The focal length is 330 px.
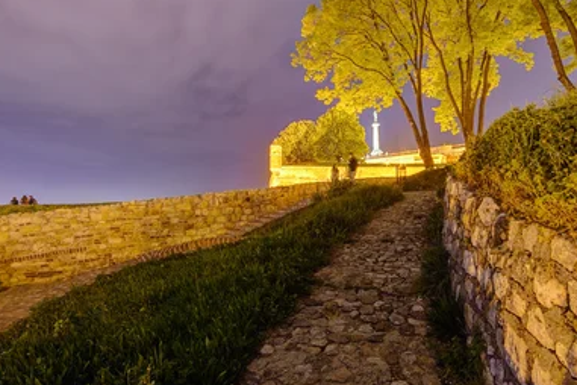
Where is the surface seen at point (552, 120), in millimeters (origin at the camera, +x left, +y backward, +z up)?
(-2532, -2799, 692)

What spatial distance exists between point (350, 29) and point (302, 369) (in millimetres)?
17154

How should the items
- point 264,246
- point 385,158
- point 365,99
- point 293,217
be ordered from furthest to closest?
point 385,158
point 365,99
point 293,217
point 264,246

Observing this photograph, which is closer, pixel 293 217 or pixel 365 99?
pixel 293 217

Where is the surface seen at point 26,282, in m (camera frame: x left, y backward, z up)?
(9.44, -14.49, -3.42)

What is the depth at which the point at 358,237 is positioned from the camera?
8345 millimetres

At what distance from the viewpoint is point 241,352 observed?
4.38 meters

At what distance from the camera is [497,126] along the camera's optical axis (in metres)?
4.71

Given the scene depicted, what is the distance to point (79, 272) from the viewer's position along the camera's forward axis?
581 inches

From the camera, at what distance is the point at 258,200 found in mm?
15967

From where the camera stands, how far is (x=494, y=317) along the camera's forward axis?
313cm

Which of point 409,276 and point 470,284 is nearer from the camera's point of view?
point 470,284

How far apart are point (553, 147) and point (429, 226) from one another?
5.61m

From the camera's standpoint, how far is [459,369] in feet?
11.5

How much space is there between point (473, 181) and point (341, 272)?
3.05m

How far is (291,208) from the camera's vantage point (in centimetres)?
1392

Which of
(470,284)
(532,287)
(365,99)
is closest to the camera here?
(532,287)

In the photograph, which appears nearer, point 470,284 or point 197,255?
point 470,284

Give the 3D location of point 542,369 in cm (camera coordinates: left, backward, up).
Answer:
(-190, -214, -132)

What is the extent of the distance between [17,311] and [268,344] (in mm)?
9795

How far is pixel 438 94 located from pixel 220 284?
1721cm

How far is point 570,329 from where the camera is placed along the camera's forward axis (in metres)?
1.91

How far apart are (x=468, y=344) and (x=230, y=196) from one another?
498 inches
